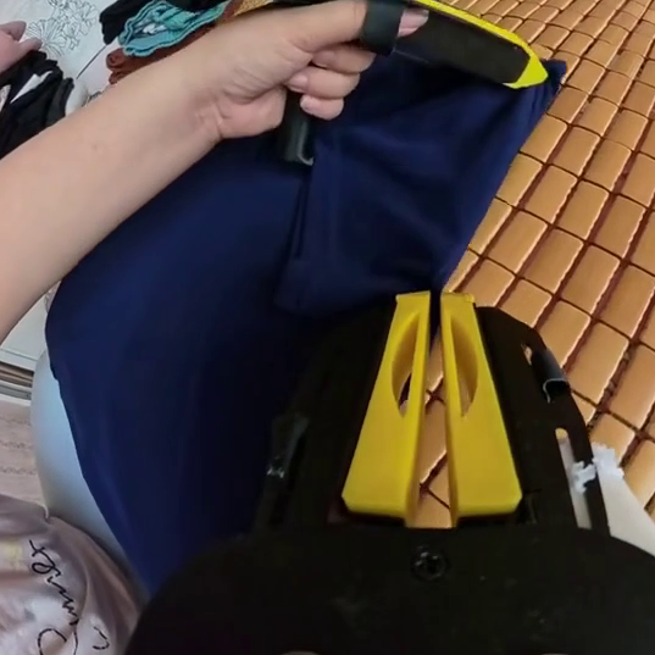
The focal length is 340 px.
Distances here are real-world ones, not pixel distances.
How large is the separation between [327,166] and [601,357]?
0.693 ft

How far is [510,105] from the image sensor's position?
6.82 inches

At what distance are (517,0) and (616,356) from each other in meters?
0.382

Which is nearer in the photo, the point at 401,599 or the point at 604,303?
the point at 401,599

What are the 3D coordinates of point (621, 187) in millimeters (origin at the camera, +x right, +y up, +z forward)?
(174, 85, 142)

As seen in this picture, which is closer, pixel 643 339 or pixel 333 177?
pixel 643 339

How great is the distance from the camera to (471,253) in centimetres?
18.2

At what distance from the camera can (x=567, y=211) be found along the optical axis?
0.517ft

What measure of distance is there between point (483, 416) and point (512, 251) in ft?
0.451

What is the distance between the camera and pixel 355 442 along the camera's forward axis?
2.86 inches

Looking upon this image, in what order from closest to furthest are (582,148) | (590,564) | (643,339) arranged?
1. (590,564)
2. (643,339)
3. (582,148)

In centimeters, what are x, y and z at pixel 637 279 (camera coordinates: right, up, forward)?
(16.3, 2.3, 13.0)

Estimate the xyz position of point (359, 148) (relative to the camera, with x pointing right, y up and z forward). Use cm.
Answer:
(1.7, 12.2, 21.6)

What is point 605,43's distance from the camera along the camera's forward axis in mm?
161

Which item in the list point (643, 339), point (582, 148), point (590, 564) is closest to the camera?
point (590, 564)

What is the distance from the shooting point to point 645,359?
121mm

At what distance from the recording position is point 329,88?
0.174 m

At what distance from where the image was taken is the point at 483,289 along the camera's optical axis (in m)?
0.173

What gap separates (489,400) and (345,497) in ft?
0.126

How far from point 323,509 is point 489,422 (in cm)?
3.9

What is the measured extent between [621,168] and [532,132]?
2.66 inches

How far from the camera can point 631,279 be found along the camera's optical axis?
0.432ft

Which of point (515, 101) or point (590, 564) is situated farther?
point (515, 101)
